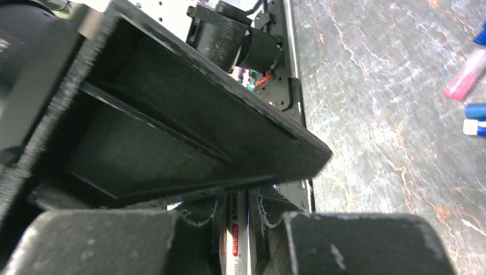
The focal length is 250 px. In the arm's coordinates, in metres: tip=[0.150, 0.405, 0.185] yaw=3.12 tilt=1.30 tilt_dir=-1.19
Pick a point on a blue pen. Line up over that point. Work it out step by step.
Blue pen: pixel (474, 125)
Spot straight below the gripper: (382, 174)
Error right in the image ≈ 0.076 m
Error up in the image ≈ 0.035 m
Image right, in the arm's axes = (cos(yaw), sin(yaw)) = (cos(3.12), sin(3.12)) = (-1.000, 0.022)
Image up, in the arm's axes = (-sin(yaw), cos(yaw)) = (-0.022, -1.000)
Move = error right * image right + error up * image up = 0.076 * (-1.000, 0.022) + 0.035 * (-0.022, -1.000) = (-0.077, -0.033) m
Goal = tip + move = (0.150, 0.405) + (-0.077, -0.033) = (0.073, 0.372) m
Distance to move = sqrt((-0.077)^2 + (-0.033)^2) = 0.084 m
Lined up to begin with (within 0.02 m)? 0.084 >= 0.02, so no
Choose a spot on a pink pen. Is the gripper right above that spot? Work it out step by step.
Pink pen: pixel (459, 86)
Spot straight below the gripper: (382, 174)
Error right in the image ≈ 0.073 m
Error up in the image ≈ 0.068 m
Image right, in the arm's axes = (cos(yaw), sin(yaw)) = (cos(3.12), sin(3.12)) = (-1.000, 0.022)
Image up, in the arm's axes = (-sin(yaw), cos(yaw)) = (-0.022, -1.000)
Move = error right * image right + error up * image up = 0.073 * (-1.000, 0.022) + 0.068 * (-0.022, -1.000) = (-0.074, -0.066) m
Goal = tip + move = (0.150, 0.405) + (-0.074, -0.066) = (0.076, 0.339) m
Distance to move = sqrt((-0.074)^2 + (-0.066)^2) = 0.099 m
Lined up (within 0.02 m)? 0.099 >= 0.02, so no
